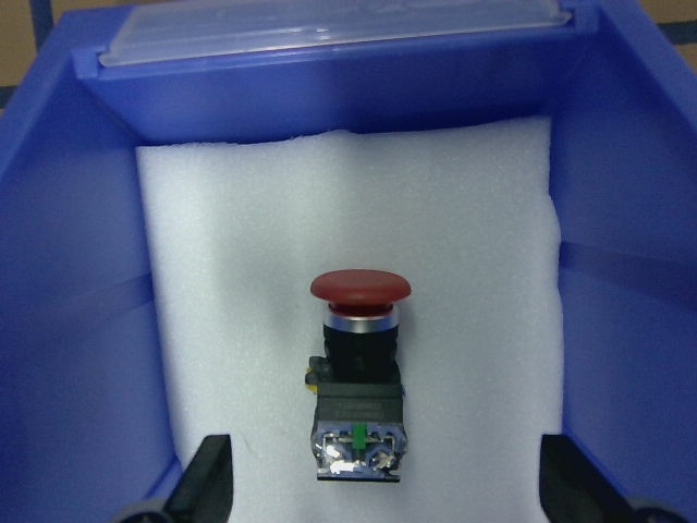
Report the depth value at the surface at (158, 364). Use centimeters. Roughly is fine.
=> Somewhere near 22 cm.
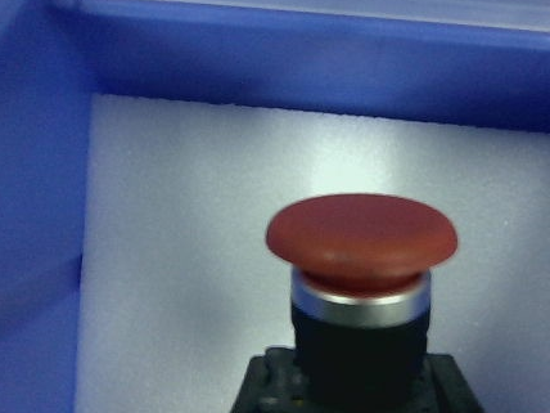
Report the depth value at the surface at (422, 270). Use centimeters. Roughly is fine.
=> Somewhere near 13 cm.
